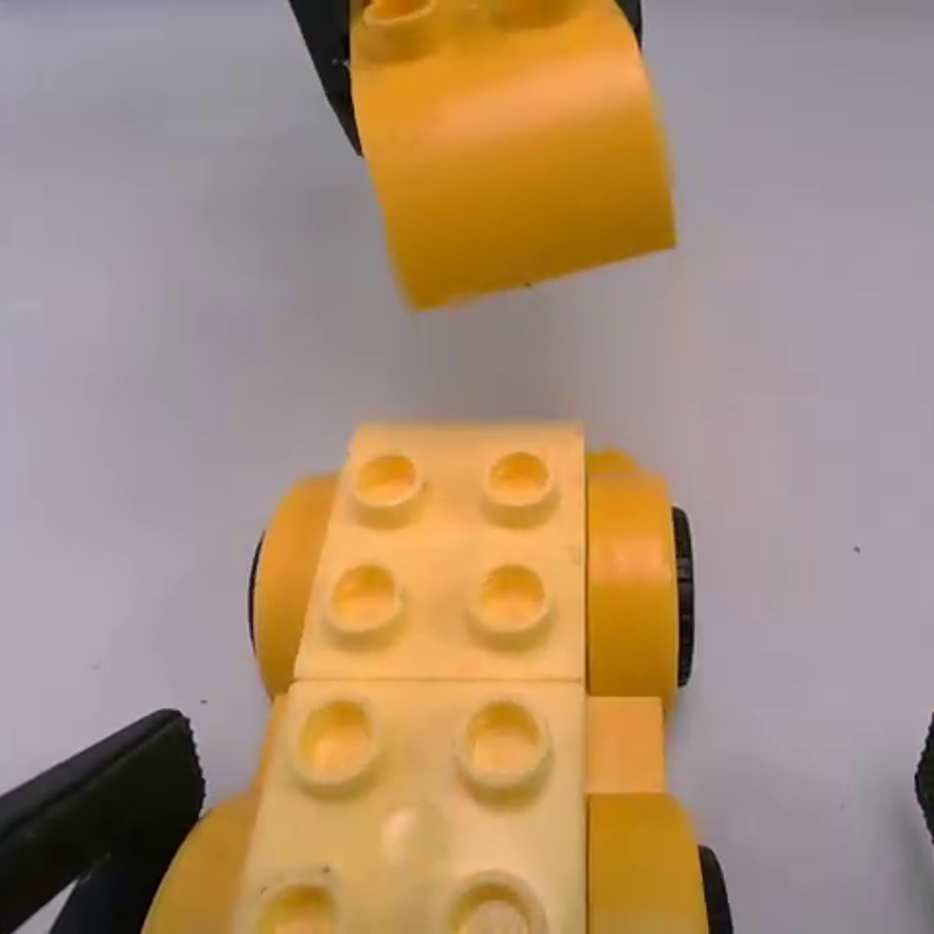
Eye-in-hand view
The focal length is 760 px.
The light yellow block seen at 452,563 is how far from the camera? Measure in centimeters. 9.1
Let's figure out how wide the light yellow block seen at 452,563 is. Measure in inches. 1.2
